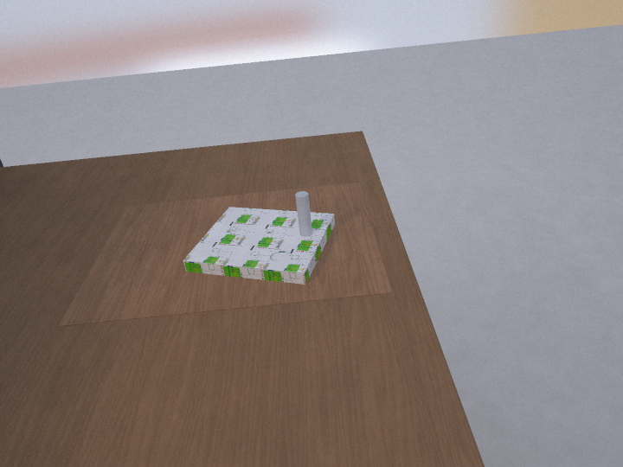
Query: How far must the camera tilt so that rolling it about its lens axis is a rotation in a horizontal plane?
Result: approximately 59°
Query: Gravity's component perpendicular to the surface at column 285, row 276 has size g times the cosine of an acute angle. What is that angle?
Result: approximately 90°
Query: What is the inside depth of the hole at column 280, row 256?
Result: approximately 0.3 cm
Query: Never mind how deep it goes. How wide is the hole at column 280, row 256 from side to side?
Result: approximately 2.6 cm
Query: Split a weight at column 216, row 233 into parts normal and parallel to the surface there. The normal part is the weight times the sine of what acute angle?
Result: approximately 90°
